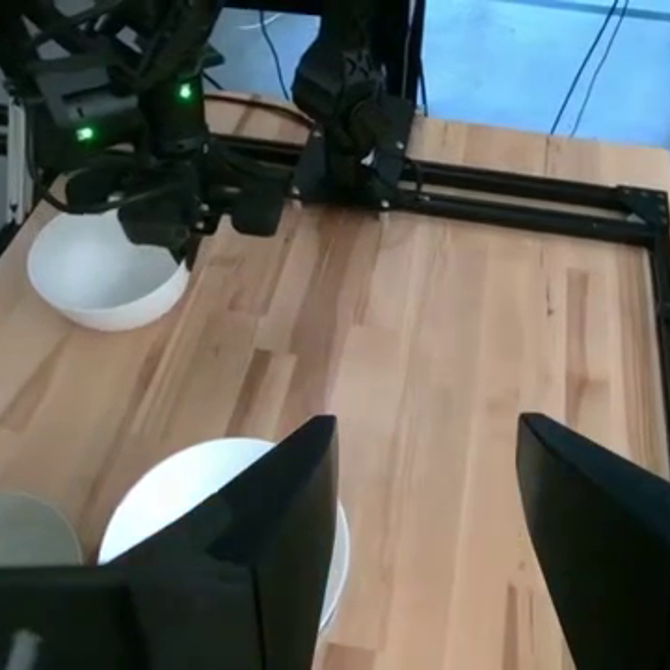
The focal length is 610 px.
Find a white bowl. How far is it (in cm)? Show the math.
Location: (108, 278)
Endpoints: (41, 229), (160, 315)
Size in pixels = √((160 - 41)² + (315 - 229)²) = 147 px
Real size ≈ 15.2 cm
Distance = focal length × real size / size in pixels = 610 × 15.2 / 147 = 63.1 cm
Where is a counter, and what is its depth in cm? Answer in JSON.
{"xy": [479, 354], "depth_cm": 60.9}
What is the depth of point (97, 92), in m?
0.403
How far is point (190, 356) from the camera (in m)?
0.599
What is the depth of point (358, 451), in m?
0.547
